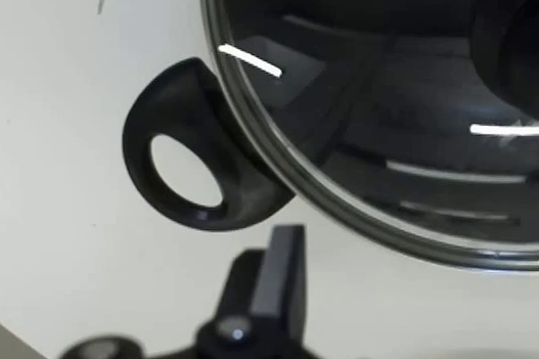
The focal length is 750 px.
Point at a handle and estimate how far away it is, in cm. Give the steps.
Pixel: (182, 111)
Edges: (146, 87), (239, 228)
Size in the image = √((239 - 146)² + (228 - 87)²) = 169 px
True size ≈ 7.3 cm
Depth = focal length × true size / size in the image = 750 × 7.3 / 169 = 32.4 cm
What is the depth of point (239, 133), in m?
0.323
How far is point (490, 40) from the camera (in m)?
0.226
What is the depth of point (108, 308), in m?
0.552
